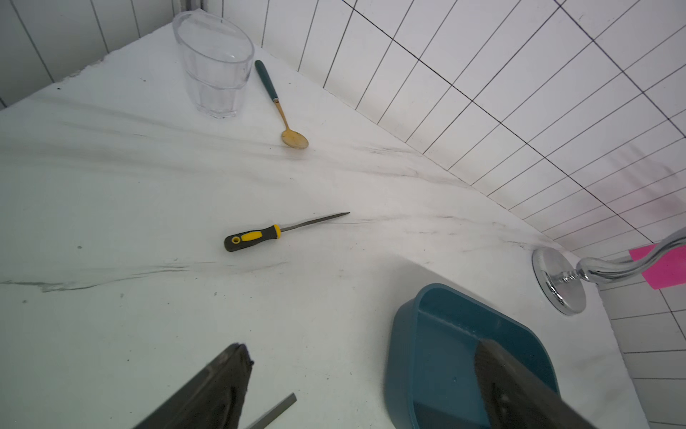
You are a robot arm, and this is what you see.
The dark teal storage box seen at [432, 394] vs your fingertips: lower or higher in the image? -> Lower.
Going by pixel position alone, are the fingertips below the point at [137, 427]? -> No.
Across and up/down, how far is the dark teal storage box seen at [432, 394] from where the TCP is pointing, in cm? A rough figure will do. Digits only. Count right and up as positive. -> (+10, -24)
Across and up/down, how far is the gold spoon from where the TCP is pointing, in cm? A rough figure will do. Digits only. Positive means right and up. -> (-9, +2)
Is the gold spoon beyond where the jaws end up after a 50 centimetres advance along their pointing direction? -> No.
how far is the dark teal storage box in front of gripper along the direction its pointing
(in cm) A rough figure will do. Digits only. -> 11
